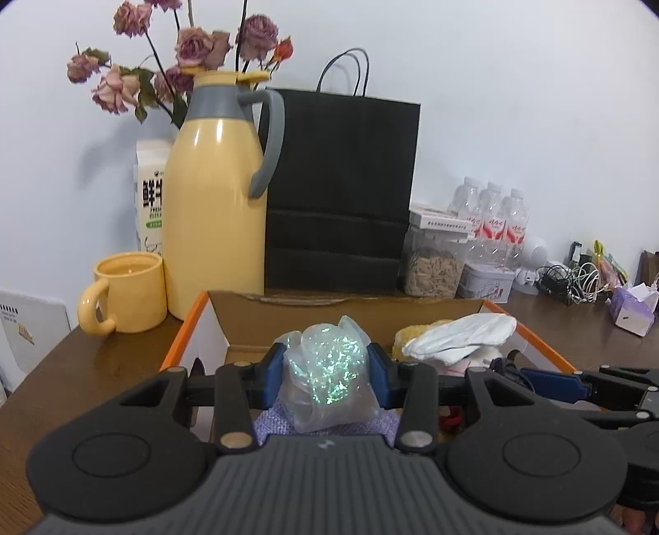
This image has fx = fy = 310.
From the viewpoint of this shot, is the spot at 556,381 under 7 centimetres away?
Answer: No
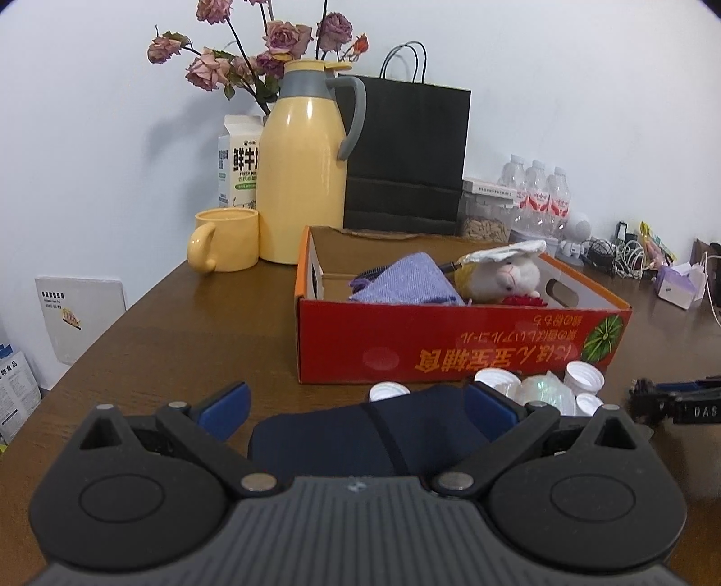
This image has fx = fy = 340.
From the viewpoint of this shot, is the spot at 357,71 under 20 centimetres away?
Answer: No
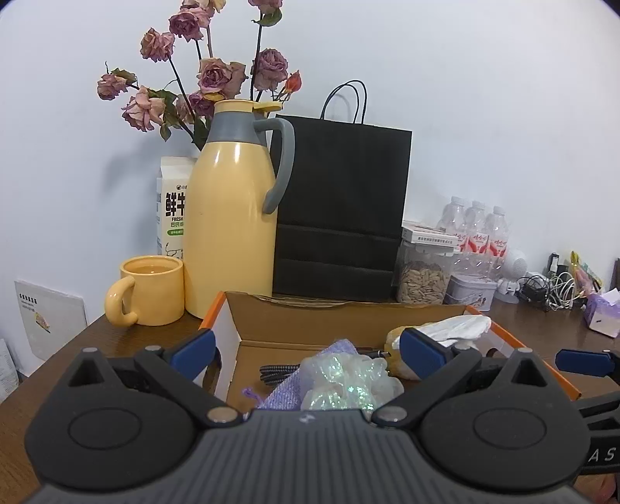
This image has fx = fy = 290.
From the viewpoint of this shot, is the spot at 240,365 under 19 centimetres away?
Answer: No
